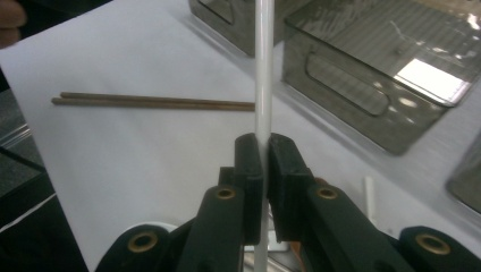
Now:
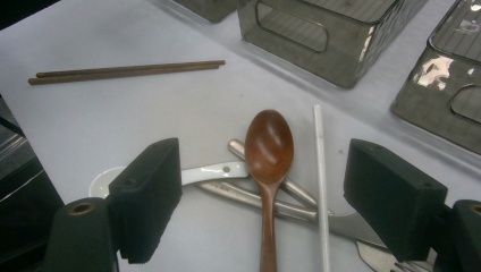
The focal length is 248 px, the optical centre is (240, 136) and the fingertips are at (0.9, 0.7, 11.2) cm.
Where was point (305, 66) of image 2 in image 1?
[353, 124]
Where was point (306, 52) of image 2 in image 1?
[359, 112]
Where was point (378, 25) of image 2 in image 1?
[453, 106]
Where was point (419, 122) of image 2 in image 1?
[478, 207]
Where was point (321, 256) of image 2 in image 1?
out of view
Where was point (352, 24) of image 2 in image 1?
[422, 99]
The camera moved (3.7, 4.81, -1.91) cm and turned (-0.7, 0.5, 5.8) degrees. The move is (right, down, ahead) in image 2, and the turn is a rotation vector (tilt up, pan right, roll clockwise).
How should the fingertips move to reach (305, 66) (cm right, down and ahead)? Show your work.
In image 1: (353, 124)
Lens distortion: small
With the camera's turn undone = (353, 124) rotated by (0.7, -0.5, -5.8) degrees = (349, 110)
Disparity in x = 349 − 305 = 44 px
Pixels from centre = 349 − 240 = 109 px
Depth = (focal length × move right − pixels from centre × move ahead) / disparity = (248 × 3.7 − 109 × (-1.91)) / 44 = (917.6 − (-208.19)) / 44 = 1125.79 / 44 = 25.6 cm
Right of the camera = (x − centre x) × depth / focal length = (305 − 240) × 25.6 / 248 = 6.7 cm
Down from the camera = (y − centre y) × depth / focal length = (66 − 136) × 25.6 / 248 = -7.2 cm
Offset = (right, down, depth) − fingertips = (6.7, -7.2, 25.6) − (0.9, 0.7, 11.2) = (5.8, -7.9, 14.4) cm
Between the fingers? no
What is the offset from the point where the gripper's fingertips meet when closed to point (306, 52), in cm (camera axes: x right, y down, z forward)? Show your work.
In image 1: (359, 112)
Lens distortion: small
With the camera's turn undone = (359, 112) rotated by (0.7, -0.5, -5.8) degrees = (353, 97)
Disparity in x = 353 − 306 = 47 px
Pixels from centre = 353 − 240 = 113 px
Depth = (focal length × move right − pixels from centre × move ahead) / disparity = (248 × 3.7 − 113 × (-1.91)) / 47 = (917.6 − (-215.83)) / 47 = 1133.43 / 47 = 24.1 cm
Right of the camera = (x − centre x) × depth / focal length = (306 − 240) × 24.1 / 248 = 6.4 cm
Down from the camera = (y − centre y) × depth / focal length = (52 − 136) × 24.1 / 248 = -8.2 cm
Offset = (right, down, depth) − fingertips = (6.4, -8.2, 24.1) − (0.9, 0.7, 11.2) = (5.5, -8.9, 12.9) cm
Between the fingers? no
